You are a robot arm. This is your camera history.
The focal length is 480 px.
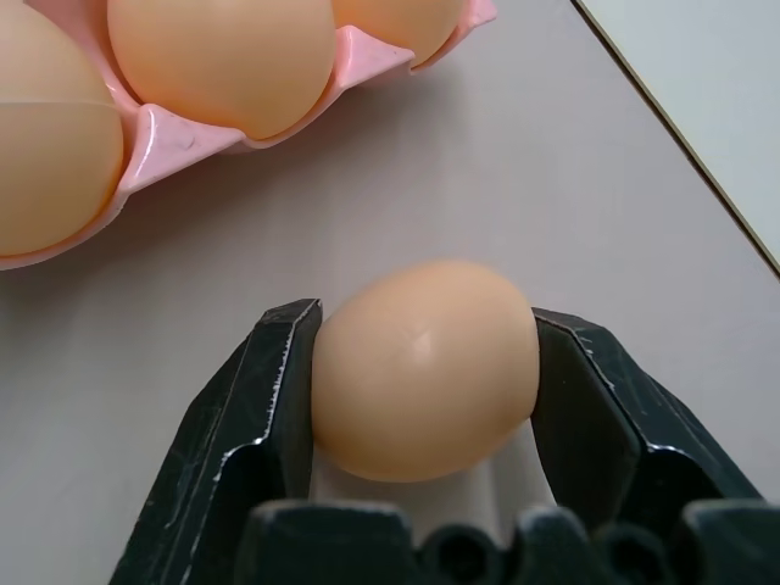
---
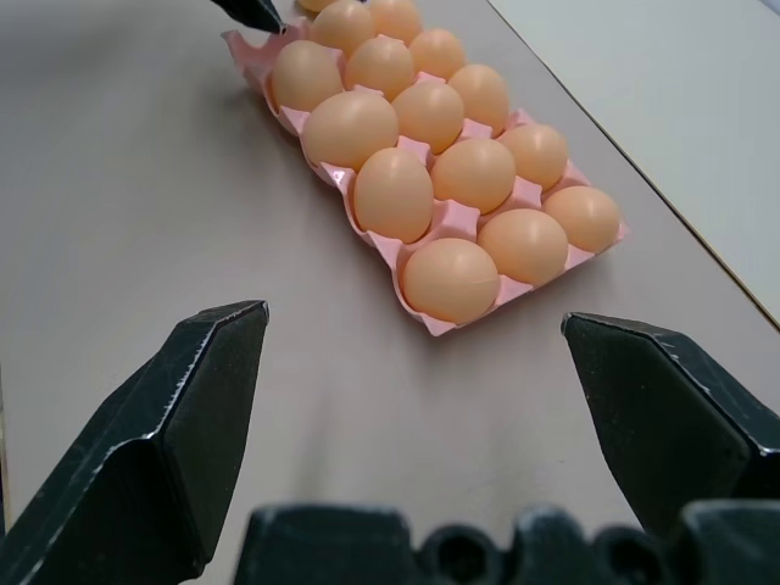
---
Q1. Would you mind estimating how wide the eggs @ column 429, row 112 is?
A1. 39 mm.

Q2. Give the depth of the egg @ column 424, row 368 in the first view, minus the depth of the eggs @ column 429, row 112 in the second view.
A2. -176 mm.

